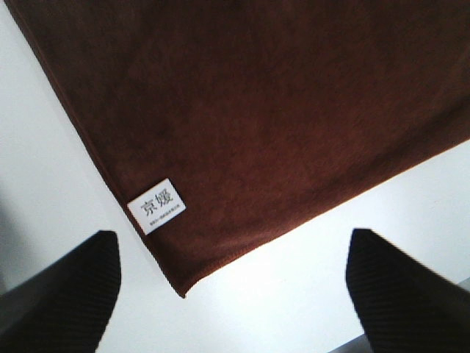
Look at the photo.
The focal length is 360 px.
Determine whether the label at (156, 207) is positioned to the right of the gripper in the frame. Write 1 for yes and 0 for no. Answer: 0
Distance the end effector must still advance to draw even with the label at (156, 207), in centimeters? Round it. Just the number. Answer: 14
